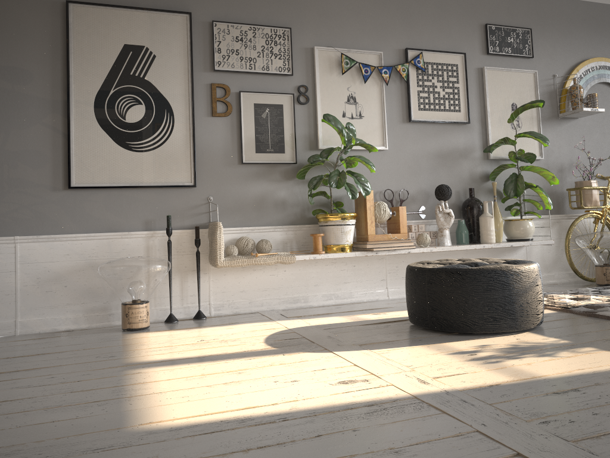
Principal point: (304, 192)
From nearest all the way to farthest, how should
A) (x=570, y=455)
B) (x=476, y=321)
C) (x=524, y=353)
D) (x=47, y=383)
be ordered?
1. (x=570, y=455)
2. (x=47, y=383)
3. (x=524, y=353)
4. (x=476, y=321)

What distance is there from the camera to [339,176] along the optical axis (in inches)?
142

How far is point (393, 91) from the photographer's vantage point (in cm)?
425

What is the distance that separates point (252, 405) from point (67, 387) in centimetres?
80

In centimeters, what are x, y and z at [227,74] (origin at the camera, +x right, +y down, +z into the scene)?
(-56, -86, 380)

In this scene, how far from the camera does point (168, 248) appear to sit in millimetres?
3440

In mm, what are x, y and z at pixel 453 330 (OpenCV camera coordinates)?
(748, 692, 2662)

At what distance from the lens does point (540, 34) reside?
4818mm

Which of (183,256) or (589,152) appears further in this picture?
(589,152)

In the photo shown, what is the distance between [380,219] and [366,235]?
0.16 m

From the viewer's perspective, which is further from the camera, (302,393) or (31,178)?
(31,178)

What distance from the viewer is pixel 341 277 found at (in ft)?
13.0

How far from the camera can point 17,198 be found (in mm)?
3289

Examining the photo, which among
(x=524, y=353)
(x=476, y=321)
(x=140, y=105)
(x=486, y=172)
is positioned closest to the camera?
(x=524, y=353)

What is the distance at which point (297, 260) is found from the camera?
12.7 ft

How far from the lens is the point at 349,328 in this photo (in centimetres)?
297

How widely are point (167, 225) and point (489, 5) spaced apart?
3.36 meters

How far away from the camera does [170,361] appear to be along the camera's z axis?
93.7 inches

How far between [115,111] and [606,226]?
14.4 ft

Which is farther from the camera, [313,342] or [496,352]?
[313,342]

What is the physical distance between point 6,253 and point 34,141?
0.72 m

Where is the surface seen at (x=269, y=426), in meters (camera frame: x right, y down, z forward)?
(-0.10, 0.68, 1.54)

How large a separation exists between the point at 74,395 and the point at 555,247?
13.6 feet
